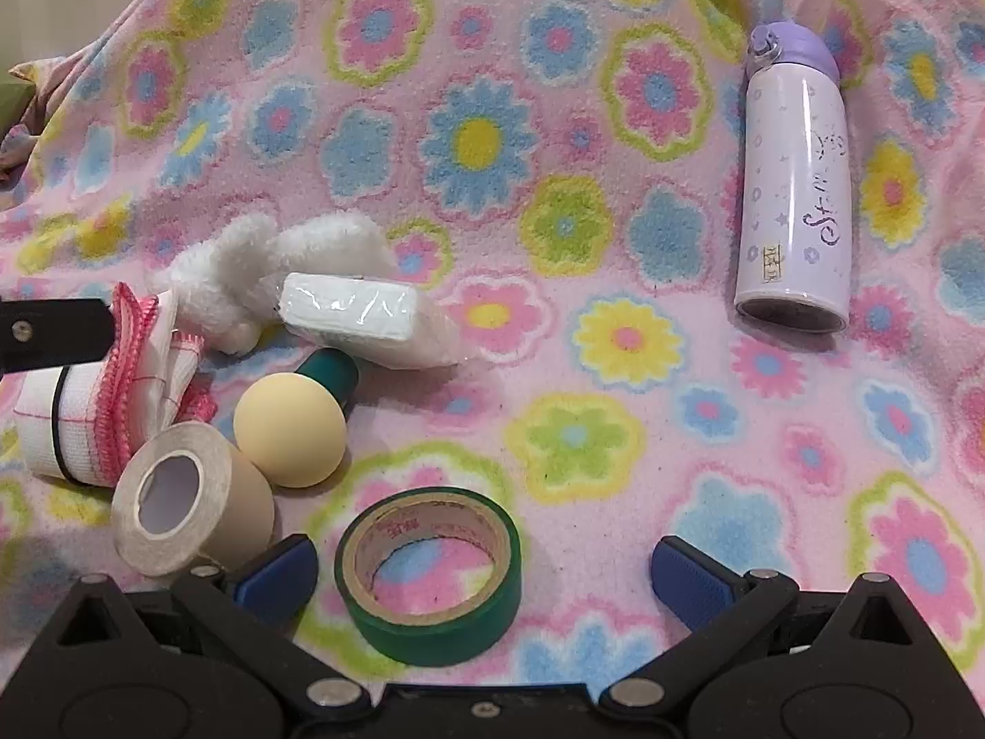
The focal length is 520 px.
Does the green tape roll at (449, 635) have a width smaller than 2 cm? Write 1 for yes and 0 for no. 0
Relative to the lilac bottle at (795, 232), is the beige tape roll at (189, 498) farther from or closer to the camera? closer
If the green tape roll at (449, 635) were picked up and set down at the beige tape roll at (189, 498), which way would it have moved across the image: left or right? left
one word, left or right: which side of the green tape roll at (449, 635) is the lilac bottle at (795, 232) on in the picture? right
